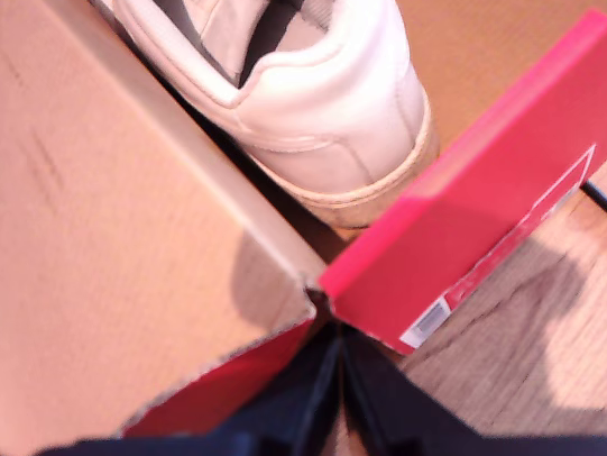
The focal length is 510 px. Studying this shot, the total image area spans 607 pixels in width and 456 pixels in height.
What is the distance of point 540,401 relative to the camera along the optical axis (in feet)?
0.60

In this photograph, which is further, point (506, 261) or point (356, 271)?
point (506, 261)

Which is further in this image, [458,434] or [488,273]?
[488,273]

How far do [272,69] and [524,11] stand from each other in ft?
0.53

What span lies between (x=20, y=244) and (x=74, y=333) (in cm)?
4.3

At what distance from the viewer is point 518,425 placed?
0.18 meters

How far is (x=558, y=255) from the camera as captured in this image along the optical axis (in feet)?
0.65

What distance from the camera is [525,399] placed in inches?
7.33

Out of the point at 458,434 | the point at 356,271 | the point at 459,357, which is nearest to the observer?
the point at 458,434

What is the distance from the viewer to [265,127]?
0.15 m

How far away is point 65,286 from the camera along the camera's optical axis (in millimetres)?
163

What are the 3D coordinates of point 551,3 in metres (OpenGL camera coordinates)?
(0.116, 0.105, -0.233)

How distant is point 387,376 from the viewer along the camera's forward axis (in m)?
0.10

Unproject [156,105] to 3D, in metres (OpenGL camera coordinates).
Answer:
(-0.039, 0.033, -0.136)

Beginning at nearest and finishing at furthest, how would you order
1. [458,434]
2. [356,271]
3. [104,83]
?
1. [458,434]
2. [356,271]
3. [104,83]

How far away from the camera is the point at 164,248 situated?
0.425ft

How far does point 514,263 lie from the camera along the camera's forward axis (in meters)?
0.20

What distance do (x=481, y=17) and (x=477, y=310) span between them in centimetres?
14.3

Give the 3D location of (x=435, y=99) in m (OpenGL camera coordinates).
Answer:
(0.063, 0.061, -0.238)

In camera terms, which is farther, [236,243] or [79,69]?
[79,69]

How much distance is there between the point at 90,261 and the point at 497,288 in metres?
0.15

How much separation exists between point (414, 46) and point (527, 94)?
0.534 ft

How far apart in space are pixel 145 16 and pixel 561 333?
0.18 meters
